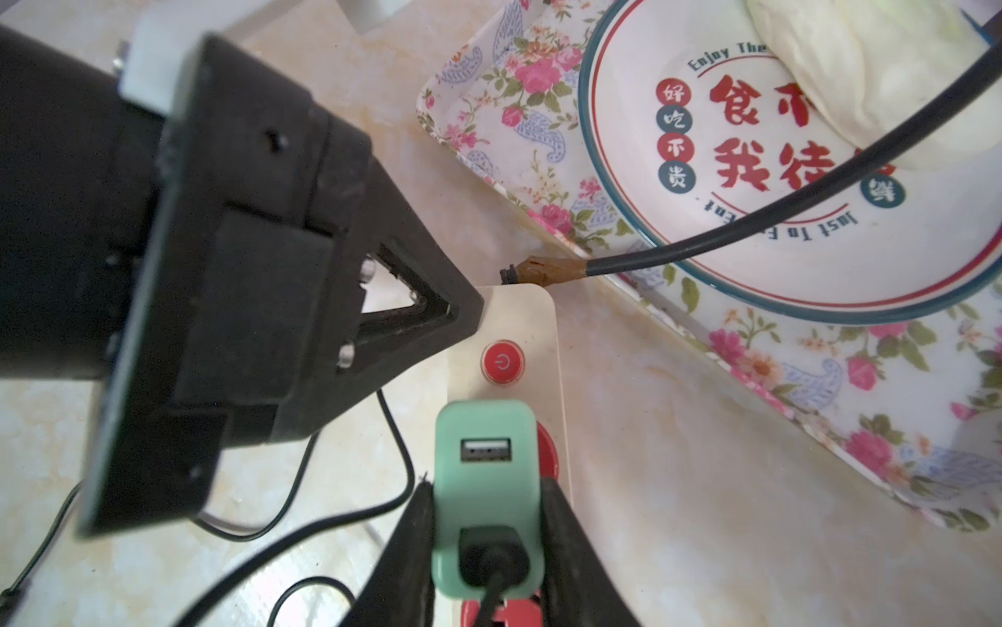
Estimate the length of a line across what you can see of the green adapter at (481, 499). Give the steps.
Actual size ~ 2.6 cm
Opposite edges: (434, 500), (540, 498)
Size in pixels = sqrt((540 - 434)**2 + (500 - 498)**2) = 106 px
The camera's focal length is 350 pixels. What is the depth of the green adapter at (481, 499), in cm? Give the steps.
Depth = focal length * actual size / size in pixels = 350 * 2.6 / 106 = 8.6 cm
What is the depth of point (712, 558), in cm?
14.4
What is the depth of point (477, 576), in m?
0.08
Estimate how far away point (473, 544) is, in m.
0.08
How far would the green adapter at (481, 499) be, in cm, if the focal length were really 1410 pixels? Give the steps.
Depth = focal length * actual size / size in pixels = 1410 * 2.6 / 106 = 34.6 cm
